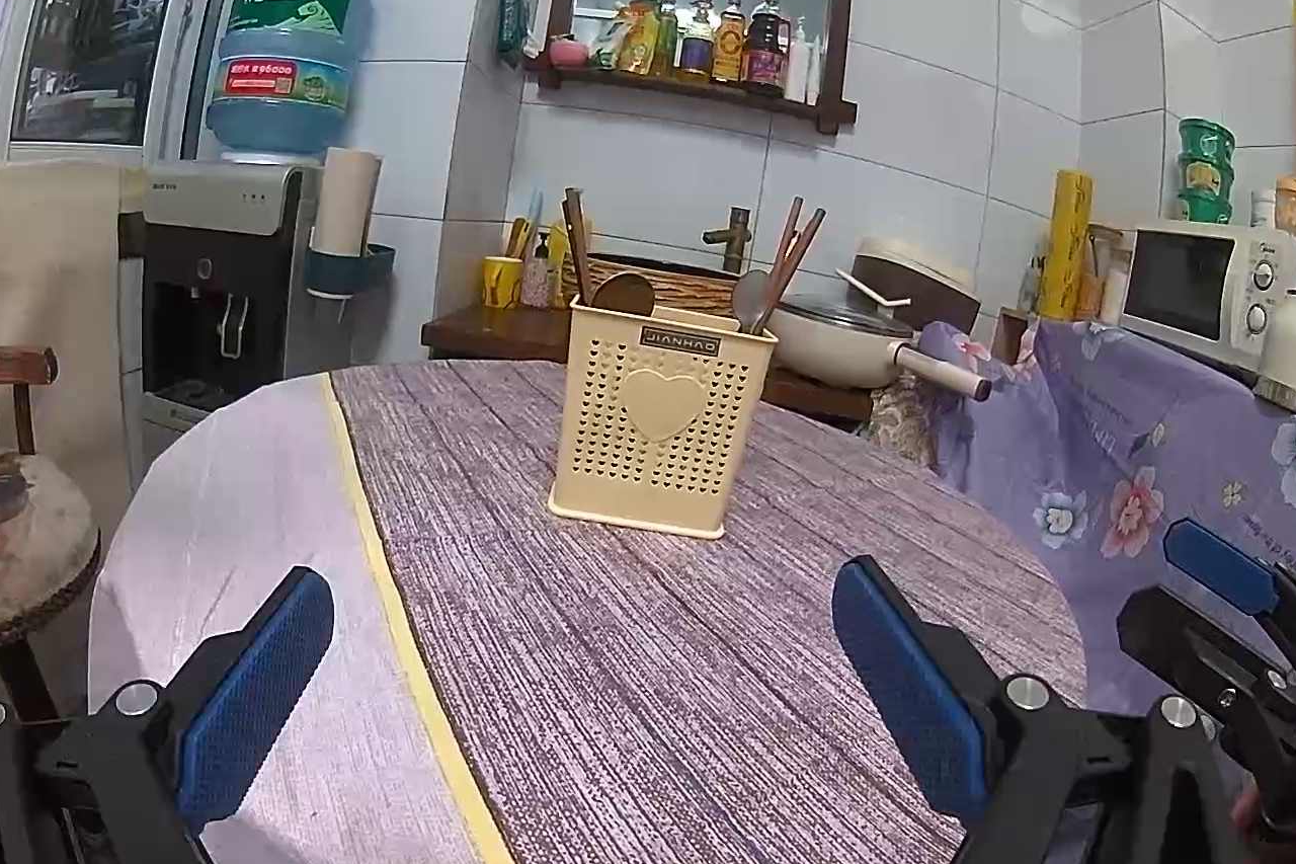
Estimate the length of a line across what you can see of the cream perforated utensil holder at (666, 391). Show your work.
Actual size ≈ 12.8 cm
Edges: (564, 403), (747, 432)
Apparent size = √((747 - 564)² + (432 - 403)²) = 185 px
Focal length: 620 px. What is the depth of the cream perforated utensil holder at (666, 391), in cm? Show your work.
Depth = focal length × actual size / apparent size = 620 × 12.8 / 185 = 42.9 cm
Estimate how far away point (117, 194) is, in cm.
78.8
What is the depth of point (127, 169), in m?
0.792
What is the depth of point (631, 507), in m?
0.440
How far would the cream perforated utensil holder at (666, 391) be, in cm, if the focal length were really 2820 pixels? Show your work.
Depth = focal length × actual size / apparent size = 2820 × 12.8 / 185 = 195.1 cm
